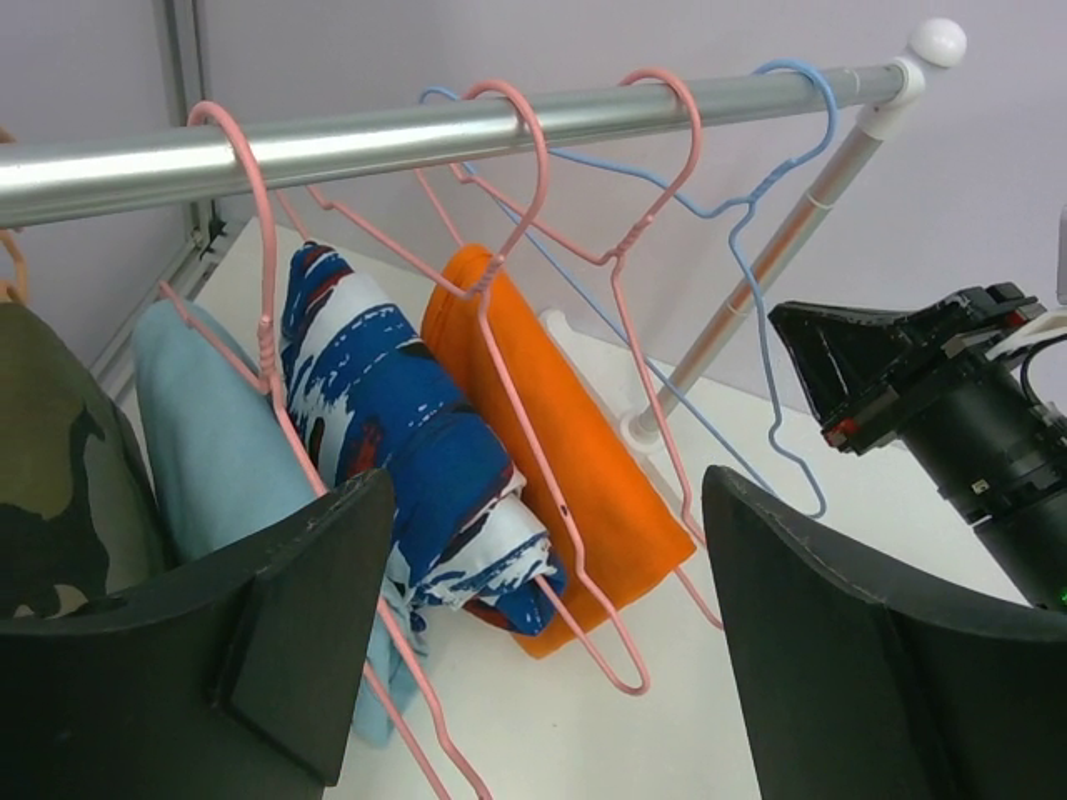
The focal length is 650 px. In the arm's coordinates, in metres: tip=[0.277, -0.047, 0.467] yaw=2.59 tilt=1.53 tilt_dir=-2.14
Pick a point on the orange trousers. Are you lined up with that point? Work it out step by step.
Orange trousers: at (567, 450)
Spot straight below the gripper: (347, 768)
Error right in the image ≈ 0.086 m
Error up in the image ≈ 0.155 m
Image right, in the arm's axes = (cos(yaw), sin(yaw)) = (cos(2.59), sin(2.59)) = (-0.852, 0.524)
Image up, in the arm's axes = (-sin(yaw), cos(yaw)) = (-0.524, -0.852)
Move = error right · image right + error up · image up = 0.086 · (-0.852, 0.524) + 0.155 · (-0.524, -0.852) = (-0.154, -0.087) m
Goal = tip + move = (0.277, -0.047) + (-0.154, -0.087) = (0.123, -0.134) m
Distance to move = √((-0.154)² + (-0.087)²) = 0.177 m
Lined up (within 0.02 m)? 0.177 ≥ 0.02, so no
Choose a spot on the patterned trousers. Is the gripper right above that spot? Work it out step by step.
Patterned trousers: at (384, 400)
Spot straight below the gripper: (347, 768)
Error right in the image ≈ -0.034 m, ignoring height (the point only appears right of the landing spot because of the viewpoint)
Error up in the image ≈ 0.160 m
Image right, in the arm's axes = (cos(yaw), sin(yaw)) = (cos(2.59), sin(2.59)) = (-0.852, 0.524)
Image up, in the arm's axes = (-sin(yaw), cos(yaw)) = (-0.524, -0.852)
Move = error right · image right + error up · image up = -0.034 · (-0.852, 0.524) + 0.160 · (-0.524, -0.852) = (-0.055, -0.154) m
Goal = tip + move = (0.277, -0.047) + (-0.055, -0.154) = (0.222, -0.201) m
Distance to move = √((-0.055)² + (-0.154)²) = 0.164 m
Lined up (within 0.02 m)? 0.164 ≥ 0.02, so no
